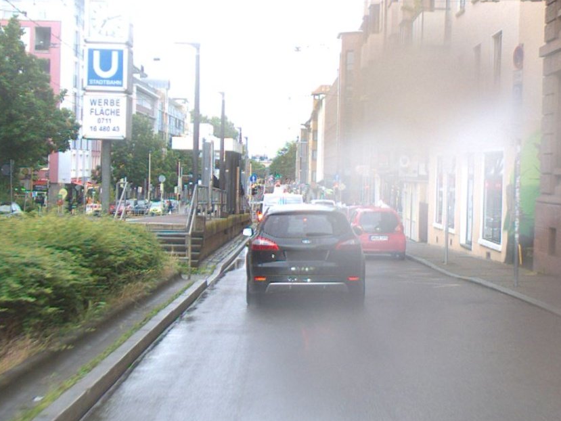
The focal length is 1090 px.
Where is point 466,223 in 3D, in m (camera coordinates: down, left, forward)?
(0.37, -5.96, 34.80)

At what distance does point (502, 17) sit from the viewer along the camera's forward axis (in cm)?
2927

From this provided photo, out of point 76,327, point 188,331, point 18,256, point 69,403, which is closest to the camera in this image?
point 69,403

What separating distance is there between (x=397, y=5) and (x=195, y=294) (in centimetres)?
3794

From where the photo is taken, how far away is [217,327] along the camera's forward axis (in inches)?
535

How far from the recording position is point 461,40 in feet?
118

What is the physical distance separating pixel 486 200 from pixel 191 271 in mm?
13753

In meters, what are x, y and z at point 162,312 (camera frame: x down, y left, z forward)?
(1.22, 1.48, 13.76)

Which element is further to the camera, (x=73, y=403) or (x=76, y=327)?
(x=76, y=327)

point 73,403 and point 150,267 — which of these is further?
point 150,267

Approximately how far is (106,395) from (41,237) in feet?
10.2

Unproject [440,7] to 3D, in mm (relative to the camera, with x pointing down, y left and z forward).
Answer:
(-6701, -5534, 37669)

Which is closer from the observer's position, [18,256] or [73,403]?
[73,403]

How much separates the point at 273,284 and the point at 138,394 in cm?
643

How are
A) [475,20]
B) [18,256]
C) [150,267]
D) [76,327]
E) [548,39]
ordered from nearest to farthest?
[18,256] → [76,327] → [150,267] → [548,39] → [475,20]

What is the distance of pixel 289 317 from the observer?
606 inches

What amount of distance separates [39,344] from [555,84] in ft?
55.0

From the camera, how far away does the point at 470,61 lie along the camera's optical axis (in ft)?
112

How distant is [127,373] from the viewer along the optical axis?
9887 millimetres

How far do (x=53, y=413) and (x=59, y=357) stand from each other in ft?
7.49

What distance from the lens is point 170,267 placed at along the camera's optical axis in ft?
61.9

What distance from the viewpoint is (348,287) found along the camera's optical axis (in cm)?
1554

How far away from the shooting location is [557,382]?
9490 mm
